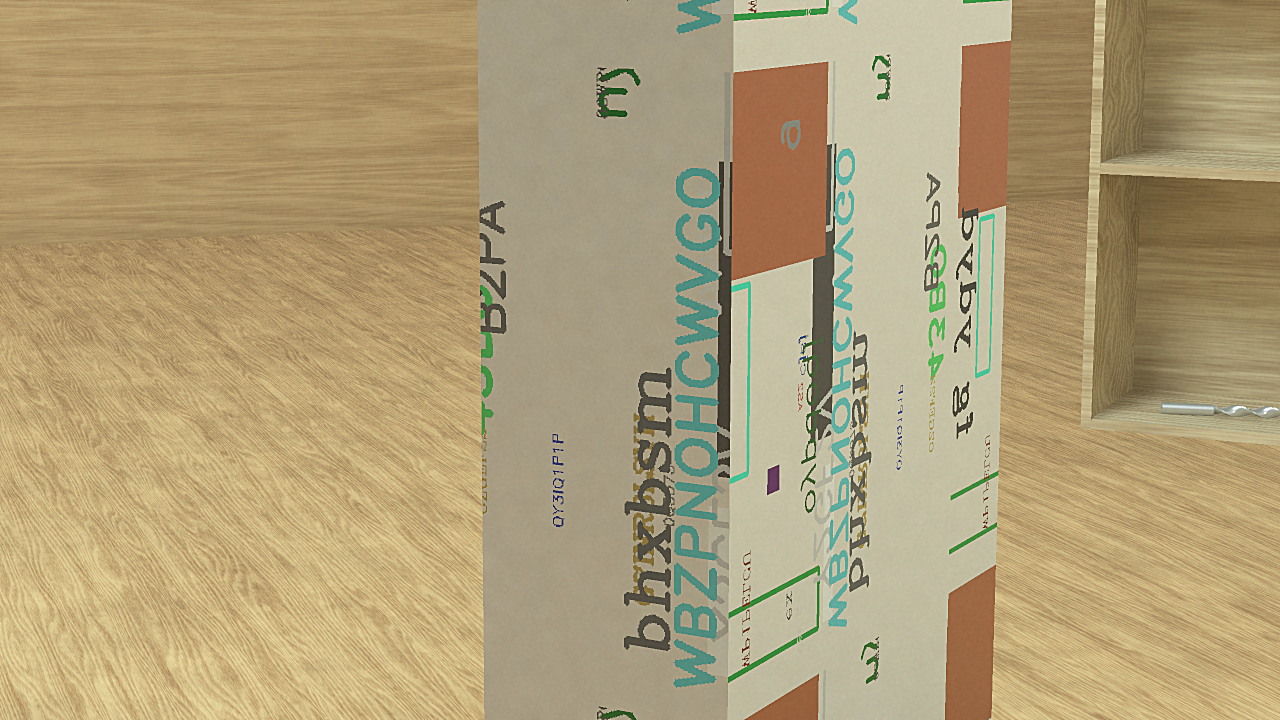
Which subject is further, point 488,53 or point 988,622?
point 988,622

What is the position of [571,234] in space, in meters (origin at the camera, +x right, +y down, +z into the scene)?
(-0.009, -0.017, 0.328)

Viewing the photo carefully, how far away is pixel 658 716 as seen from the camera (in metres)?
0.333

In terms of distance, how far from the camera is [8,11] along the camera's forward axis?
3512mm

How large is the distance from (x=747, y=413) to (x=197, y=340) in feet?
8.178

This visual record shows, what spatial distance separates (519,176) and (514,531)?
0.050 m

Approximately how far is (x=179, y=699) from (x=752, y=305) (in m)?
1.225

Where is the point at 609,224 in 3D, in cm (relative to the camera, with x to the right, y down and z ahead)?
(-0.4, -1.8, 32.5)

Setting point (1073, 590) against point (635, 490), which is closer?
point (635, 490)

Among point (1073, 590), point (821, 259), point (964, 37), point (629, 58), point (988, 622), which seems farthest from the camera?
point (1073, 590)

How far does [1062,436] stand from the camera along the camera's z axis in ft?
7.410

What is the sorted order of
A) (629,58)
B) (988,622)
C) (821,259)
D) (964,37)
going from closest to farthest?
(629,58)
(821,259)
(964,37)
(988,622)

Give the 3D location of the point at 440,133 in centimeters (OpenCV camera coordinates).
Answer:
(-30.8, -34.9, 376.8)

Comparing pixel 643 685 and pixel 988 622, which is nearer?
pixel 643 685

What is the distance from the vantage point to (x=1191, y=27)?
92.86 inches

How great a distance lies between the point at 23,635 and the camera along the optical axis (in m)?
1.625

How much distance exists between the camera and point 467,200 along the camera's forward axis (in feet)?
12.471

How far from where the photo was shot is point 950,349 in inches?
15.20

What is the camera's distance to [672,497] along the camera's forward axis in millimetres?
327

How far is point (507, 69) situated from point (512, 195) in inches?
0.67

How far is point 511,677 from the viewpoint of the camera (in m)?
0.344

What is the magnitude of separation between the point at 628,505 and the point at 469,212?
3494 mm

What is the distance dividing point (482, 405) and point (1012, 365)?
2318 millimetres
